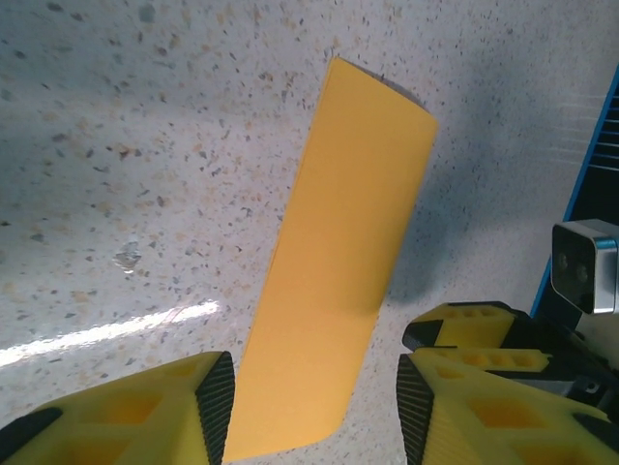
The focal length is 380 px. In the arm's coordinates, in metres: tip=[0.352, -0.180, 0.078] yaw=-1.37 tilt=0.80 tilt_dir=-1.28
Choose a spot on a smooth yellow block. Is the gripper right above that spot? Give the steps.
Smooth yellow block: at (368, 147)
Going straight down, the gripper lands at: (182, 274)
Gap right in the image ≈ 0.105 m
Gap up in the image ≈ 0.032 m
Image right, in the arm's axes = (cos(yaw), sin(yaw)) = (cos(-1.37), sin(-1.37)) = (0.199, -0.980)
Image up, in the arm's axes = (-sin(yaw), cos(yaw)) = (0.980, 0.199)
Move = gap right · image right + gap up · image up = 0.105 · (0.199, -0.980) + 0.032 · (0.980, 0.199) = (0.052, -0.097) m
New position = tip + move = (0.352, -0.180) + (0.052, -0.097) = (0.404, -0.277) m
Distance to move = √(0.052² + (-0.097)²) = 0.110 m
Lined up (within 0.02 m)? 0.110 ≥ 0.02, so no
